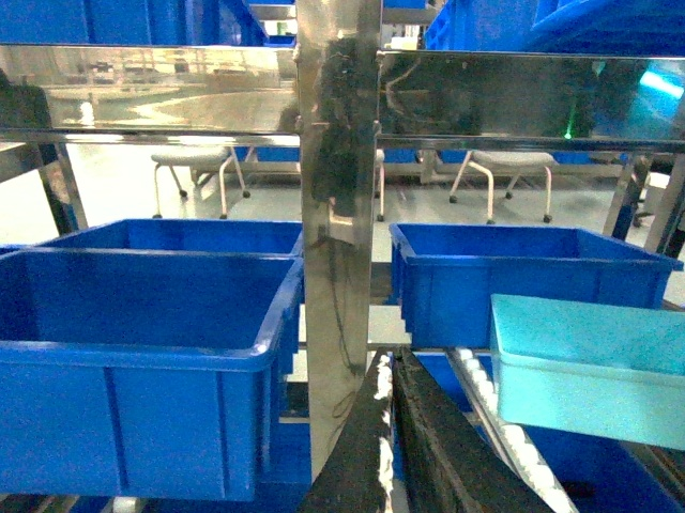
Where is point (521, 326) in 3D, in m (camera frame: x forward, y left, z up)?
(0.749, -0.297, -0.107)

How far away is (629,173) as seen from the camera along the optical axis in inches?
38.24

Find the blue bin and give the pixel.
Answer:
(589, 364)

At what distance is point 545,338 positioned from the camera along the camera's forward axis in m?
0.746

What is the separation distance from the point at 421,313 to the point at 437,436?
2.353ft

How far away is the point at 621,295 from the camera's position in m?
0.773

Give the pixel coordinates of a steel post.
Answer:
[337,214]

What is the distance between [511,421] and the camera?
563 mm

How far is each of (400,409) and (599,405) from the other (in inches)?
21.24

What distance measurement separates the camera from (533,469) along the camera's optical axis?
48.6 centimetres

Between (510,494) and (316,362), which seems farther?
(316,362)

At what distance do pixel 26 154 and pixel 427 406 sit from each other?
1127 mm

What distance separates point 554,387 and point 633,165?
682 mm

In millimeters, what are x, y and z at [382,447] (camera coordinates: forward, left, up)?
(72, -5, -31)

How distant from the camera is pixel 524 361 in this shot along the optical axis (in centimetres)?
52.5

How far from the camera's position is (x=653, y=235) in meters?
1.009

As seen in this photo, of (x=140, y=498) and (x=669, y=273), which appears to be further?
(x=669, y=273)

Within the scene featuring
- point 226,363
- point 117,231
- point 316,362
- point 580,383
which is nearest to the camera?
point 316,362

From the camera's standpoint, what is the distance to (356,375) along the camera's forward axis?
272 millimetres
